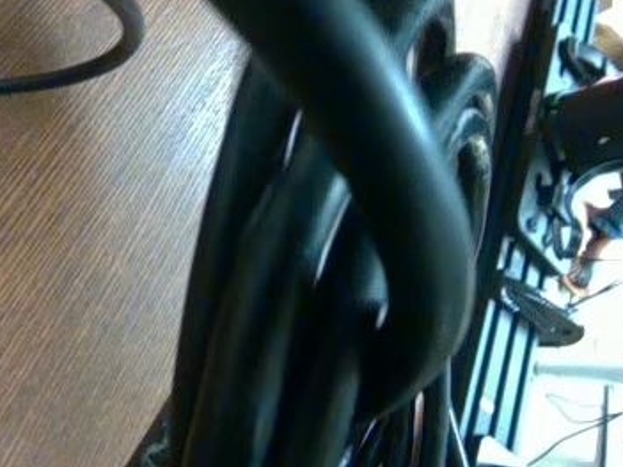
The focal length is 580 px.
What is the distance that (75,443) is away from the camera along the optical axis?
0.676 feet

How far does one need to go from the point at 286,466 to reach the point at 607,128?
0.397 m

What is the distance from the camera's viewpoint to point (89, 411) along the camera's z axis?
0.693 ft

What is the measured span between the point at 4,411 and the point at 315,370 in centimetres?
17.0

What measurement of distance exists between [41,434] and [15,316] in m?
0.043

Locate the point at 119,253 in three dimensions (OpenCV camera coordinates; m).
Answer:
(-0.078, 0.008, 0.228)

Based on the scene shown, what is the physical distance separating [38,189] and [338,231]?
177mm

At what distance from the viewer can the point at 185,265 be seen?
0.248m

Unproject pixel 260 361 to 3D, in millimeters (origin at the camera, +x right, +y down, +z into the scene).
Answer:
(-6, 14, 63)

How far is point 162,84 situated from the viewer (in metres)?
0.252

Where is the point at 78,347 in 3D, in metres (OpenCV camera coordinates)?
(-0.089, 0.043, 0.212)

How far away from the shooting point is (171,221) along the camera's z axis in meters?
0.246

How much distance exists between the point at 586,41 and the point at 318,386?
20.51 inches

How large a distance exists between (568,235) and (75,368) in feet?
1.159

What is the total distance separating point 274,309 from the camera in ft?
0.210

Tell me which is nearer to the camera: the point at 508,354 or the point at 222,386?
the point at 222,386

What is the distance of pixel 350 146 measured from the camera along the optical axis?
0.055 m

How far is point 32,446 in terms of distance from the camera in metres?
0.196

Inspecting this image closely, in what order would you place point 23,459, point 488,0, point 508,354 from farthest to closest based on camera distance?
point 488,0 → point 508,354 → point 23,459

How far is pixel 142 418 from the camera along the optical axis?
0.740 feet

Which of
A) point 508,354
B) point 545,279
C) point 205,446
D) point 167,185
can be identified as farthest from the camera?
point 545,279

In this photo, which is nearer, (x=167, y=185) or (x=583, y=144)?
(x=167, y=185)
